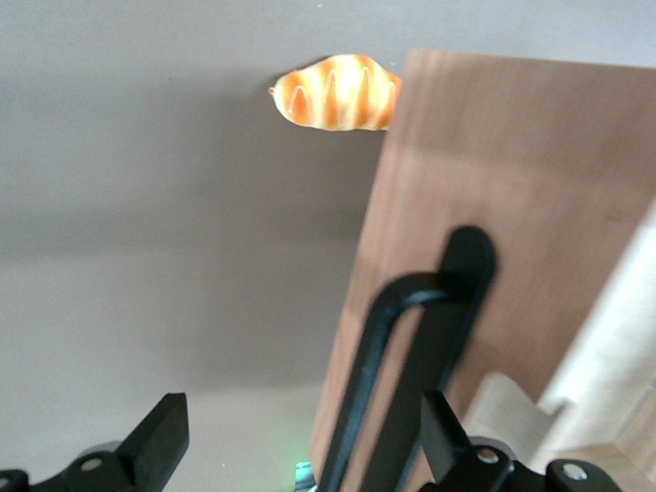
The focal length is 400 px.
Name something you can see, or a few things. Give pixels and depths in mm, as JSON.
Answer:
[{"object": "black bar handle", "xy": [411, 379], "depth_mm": 174}]

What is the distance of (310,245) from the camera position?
0.42m

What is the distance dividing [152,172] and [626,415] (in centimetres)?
47.7

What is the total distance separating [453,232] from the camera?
159mm

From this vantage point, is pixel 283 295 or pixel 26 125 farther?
pixel 283 295

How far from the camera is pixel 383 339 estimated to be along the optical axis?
0.484 feet

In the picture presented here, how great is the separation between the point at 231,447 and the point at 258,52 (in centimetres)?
48.4

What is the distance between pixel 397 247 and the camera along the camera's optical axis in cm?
20.3

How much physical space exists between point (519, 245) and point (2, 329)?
452 millimetres

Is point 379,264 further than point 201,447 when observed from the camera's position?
No

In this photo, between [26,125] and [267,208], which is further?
[267,208]

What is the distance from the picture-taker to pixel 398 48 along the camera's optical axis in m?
0.36

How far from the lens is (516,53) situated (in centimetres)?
39.2

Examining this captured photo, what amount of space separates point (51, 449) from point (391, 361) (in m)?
0.47

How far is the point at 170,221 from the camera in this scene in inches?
14.63

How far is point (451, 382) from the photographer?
162mm

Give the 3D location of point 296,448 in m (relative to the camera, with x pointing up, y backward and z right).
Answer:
(-0.286, -0.577, -0.050)

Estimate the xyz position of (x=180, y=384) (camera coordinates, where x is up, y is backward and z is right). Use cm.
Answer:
(-15.5, -46.3, -17.6)
